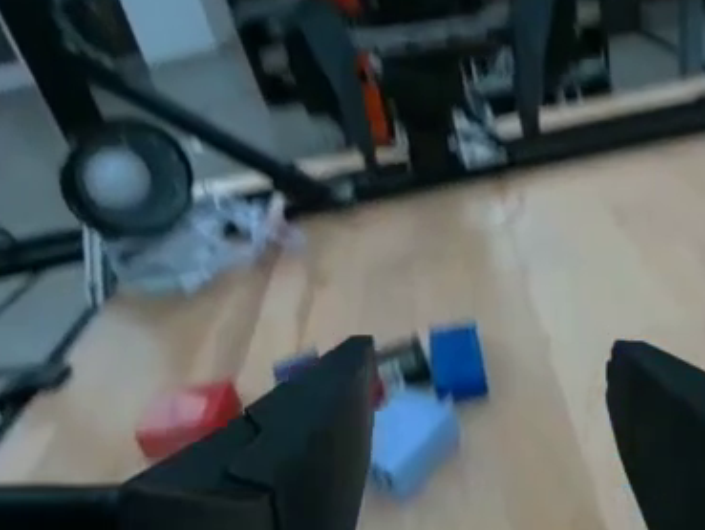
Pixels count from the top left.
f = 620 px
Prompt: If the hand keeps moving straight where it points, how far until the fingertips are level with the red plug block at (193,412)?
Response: Around 9.9 inches to go.

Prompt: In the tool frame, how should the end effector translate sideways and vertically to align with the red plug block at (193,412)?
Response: Shift 6.6 inches left and 7.5 inches down.

